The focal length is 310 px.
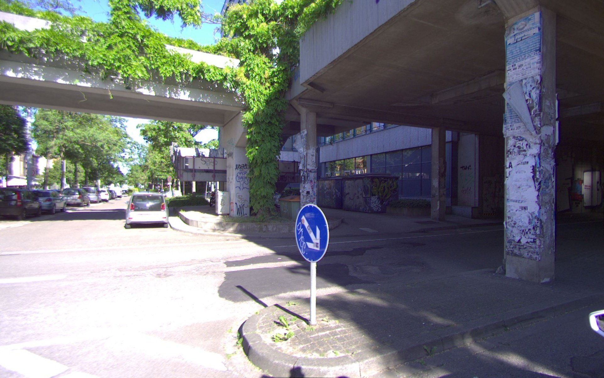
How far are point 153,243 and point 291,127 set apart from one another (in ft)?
33.0

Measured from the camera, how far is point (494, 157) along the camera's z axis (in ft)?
59.2

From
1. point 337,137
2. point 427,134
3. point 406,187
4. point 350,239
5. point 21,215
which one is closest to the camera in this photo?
point 350,239

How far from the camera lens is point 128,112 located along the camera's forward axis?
13.9m

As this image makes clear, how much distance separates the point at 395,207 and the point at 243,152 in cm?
893

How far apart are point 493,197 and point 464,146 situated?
3324mm

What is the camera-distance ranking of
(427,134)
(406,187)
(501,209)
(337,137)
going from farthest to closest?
1. (337,137)
2. (406,187)
3. (427,134)
4. (501,209)

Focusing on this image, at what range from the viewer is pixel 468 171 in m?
17.8

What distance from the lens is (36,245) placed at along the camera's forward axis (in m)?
8.13

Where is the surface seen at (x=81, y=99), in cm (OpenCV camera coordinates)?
(-942, -371, 1308)

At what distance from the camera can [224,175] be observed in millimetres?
17326

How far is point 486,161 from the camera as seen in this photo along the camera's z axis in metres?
17.8

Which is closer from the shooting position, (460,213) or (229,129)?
(229,129)

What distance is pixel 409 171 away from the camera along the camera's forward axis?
69.8ft

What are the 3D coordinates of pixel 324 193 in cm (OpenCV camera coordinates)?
(144, 14, 2256)

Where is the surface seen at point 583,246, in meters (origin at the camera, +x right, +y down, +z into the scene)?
(7.63, 1.45, 8.46)

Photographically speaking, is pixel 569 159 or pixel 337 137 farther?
pixel 337 137

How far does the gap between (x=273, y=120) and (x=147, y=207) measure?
247 inches

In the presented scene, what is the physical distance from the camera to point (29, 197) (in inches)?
628

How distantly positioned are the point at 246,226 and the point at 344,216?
544 centimetres

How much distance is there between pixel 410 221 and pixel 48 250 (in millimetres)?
13287

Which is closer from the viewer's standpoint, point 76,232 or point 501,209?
point 501,209

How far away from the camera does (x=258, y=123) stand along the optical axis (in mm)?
11711
